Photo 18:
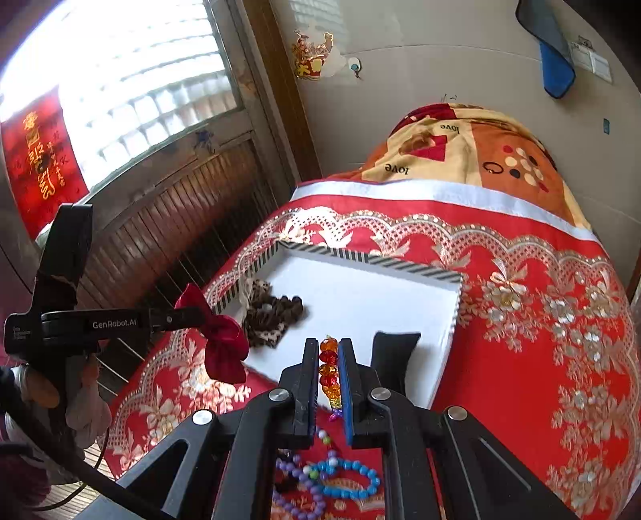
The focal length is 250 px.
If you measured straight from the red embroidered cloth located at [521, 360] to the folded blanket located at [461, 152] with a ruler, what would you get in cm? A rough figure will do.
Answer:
44 centimetres
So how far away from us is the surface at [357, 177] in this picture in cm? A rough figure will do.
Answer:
51 centimetres
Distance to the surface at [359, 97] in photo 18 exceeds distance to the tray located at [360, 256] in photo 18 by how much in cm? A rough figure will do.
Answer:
22 centimetres
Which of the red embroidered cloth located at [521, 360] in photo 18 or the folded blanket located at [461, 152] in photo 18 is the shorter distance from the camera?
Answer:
the red embroidered cloth
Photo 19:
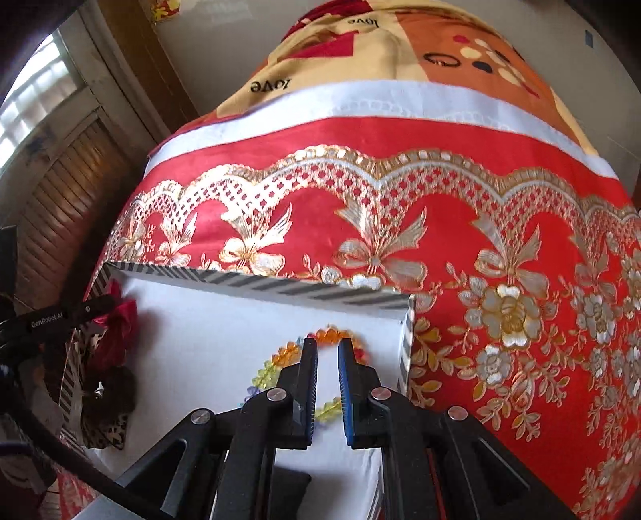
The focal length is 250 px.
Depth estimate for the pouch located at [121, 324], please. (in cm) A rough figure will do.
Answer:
17 centimetres
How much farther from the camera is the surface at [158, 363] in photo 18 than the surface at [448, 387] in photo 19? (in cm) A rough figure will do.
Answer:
23 centimetres
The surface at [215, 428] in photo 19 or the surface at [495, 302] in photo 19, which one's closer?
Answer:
the surface at [215, 428] in photo 19
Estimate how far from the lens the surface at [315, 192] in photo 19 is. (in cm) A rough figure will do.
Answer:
19 centimetres
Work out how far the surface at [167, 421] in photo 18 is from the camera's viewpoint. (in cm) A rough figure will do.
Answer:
27 centimetres
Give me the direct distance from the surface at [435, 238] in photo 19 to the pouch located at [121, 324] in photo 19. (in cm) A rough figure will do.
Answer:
28 centimetres
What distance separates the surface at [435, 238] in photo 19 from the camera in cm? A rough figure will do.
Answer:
17 centimetres
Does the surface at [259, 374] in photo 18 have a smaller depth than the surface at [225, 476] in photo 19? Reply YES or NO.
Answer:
NO
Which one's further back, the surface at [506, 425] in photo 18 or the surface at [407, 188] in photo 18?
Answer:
the surface at [407, 188] in photo 18
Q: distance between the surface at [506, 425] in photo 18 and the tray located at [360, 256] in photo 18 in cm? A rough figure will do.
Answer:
31 centimetres
